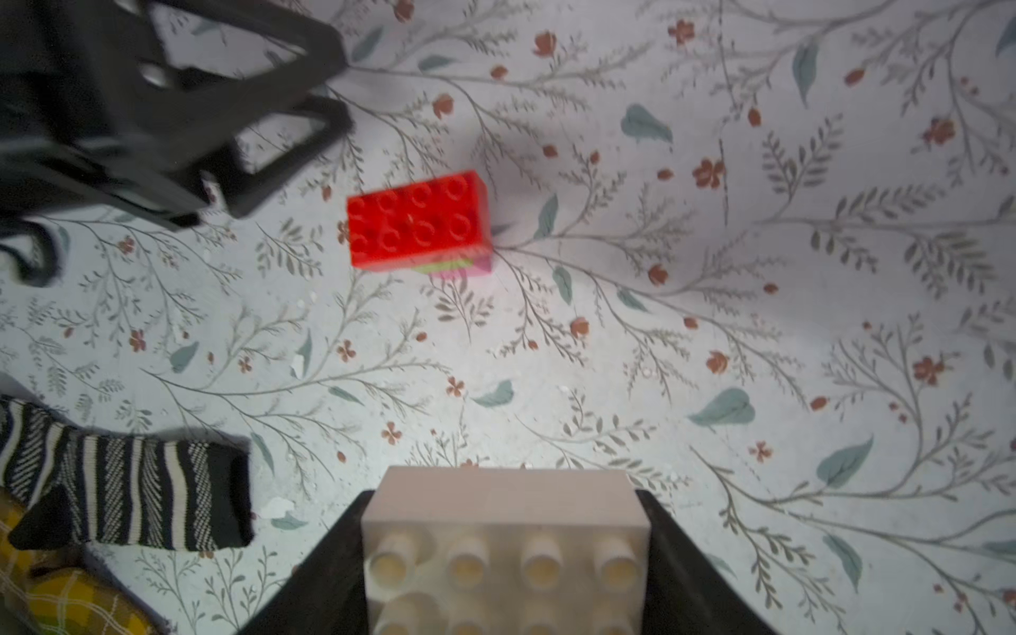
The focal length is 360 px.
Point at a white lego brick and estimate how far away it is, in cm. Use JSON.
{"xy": [499, 552], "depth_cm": 7.0}
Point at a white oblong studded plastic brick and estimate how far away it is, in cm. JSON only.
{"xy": [615, 563], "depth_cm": 6.9}
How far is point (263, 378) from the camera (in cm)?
26.6
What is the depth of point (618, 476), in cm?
8.3
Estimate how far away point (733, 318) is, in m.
0.200
